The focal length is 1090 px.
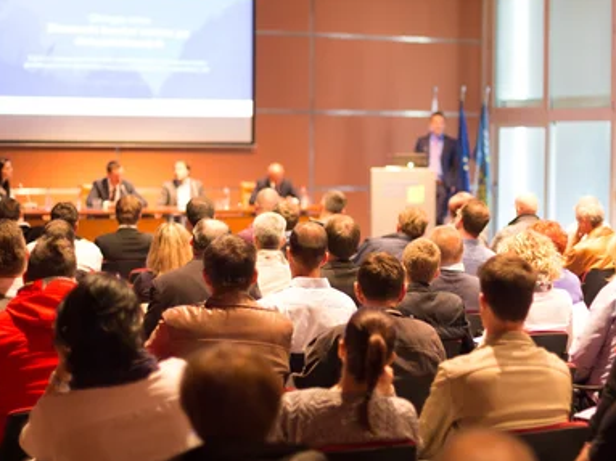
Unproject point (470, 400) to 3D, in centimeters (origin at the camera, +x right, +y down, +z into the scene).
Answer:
(46, 48, 307)

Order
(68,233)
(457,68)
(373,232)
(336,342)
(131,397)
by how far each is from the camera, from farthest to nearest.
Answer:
(457,68)
(373,232)
(68,233)
(336,342)
(131,397)

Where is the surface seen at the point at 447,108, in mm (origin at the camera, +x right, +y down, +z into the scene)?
(1734, -1517, 13387)

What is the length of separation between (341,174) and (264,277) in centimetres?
748

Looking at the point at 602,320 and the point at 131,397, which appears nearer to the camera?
the point at 131,397

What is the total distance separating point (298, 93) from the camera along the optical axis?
12.7m

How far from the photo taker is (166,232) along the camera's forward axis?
5.98 metres

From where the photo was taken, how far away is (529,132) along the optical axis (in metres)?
13.2

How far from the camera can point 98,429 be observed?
272cm

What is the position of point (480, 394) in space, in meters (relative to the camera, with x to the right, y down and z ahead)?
(0.49, 0.46, 3.06)

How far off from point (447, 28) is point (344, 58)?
4.76 feet

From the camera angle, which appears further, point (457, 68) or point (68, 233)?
point (457, 68)

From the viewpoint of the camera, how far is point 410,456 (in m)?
2.87

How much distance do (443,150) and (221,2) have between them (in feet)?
10.0

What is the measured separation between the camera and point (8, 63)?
11354 millimetres

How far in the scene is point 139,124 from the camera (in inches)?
469

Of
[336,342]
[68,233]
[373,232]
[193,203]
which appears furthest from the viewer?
[373,232]

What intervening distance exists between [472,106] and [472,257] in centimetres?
737

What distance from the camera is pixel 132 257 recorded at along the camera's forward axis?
7.40 m

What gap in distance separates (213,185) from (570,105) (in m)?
4.24

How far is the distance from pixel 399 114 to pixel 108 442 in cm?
1076

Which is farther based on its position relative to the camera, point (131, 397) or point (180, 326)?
point (180, 326)

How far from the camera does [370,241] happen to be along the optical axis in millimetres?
6932
